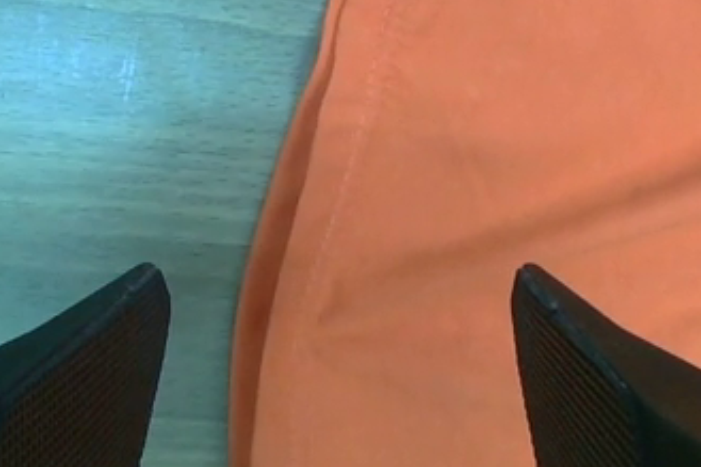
**Question:** Along the tool's pointing axis, how far past the tip is the orange cloth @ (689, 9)?
**Answer:** 11.4 centimetres

**Question:** Say whether the orange cloth is left of the gripper.
**Answer:** no

